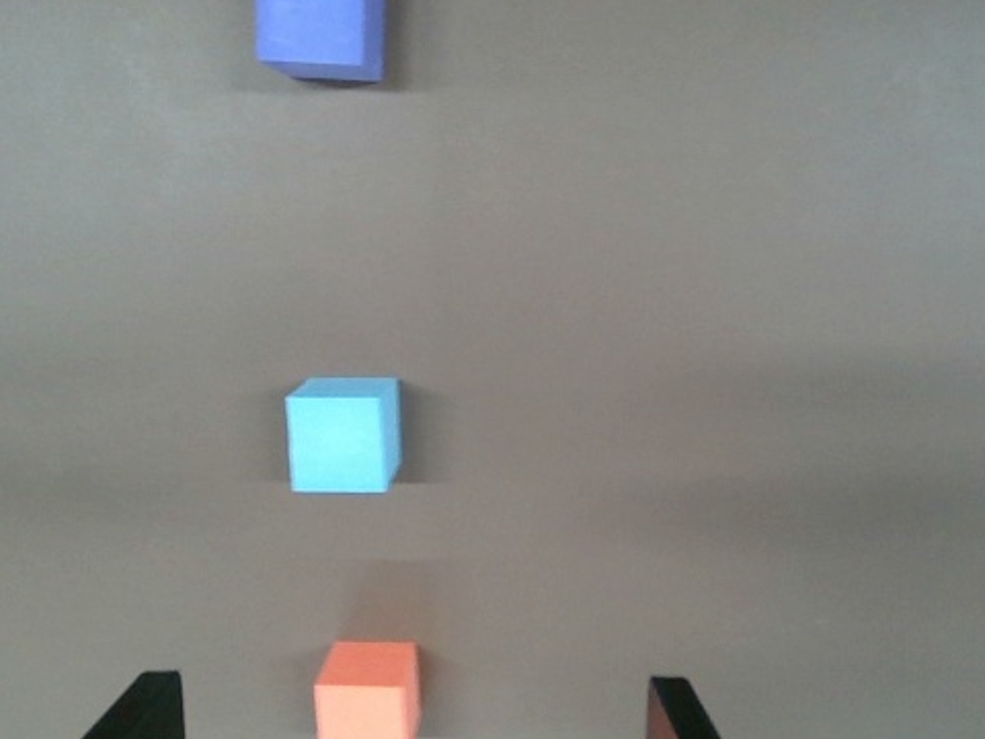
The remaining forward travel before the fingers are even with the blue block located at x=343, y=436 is 0.32 metres.
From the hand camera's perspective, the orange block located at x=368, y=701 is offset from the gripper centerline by 0.18 metres down.
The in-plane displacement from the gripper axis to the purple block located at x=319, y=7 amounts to 0.07 metres to the left and 0.24 metres up.
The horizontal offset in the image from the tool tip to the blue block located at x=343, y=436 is 0.07 metres to the left.
